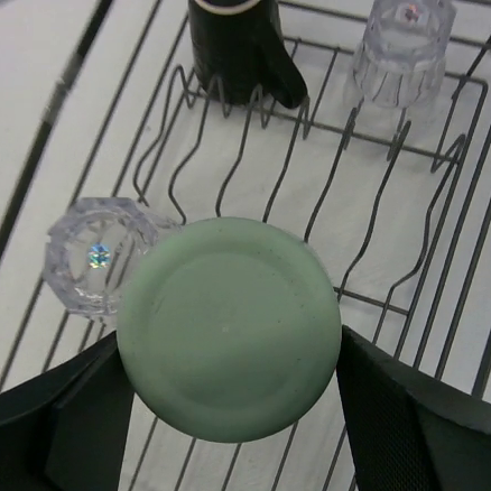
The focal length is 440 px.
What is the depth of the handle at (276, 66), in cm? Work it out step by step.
Physical span ≈ 5.8 cm
Endpoints: (258, 28), (296, 106)
Span in pixels = √((296 − 258)² + (106 − 28)²) = 87 px
Distance from the camera = focal length × physical span ÷ span in pixels = 440 × 5.8 ÷ 87 = 29.3 cm
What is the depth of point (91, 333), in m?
0.343
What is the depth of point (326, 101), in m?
0.338
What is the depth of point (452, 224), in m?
0.309
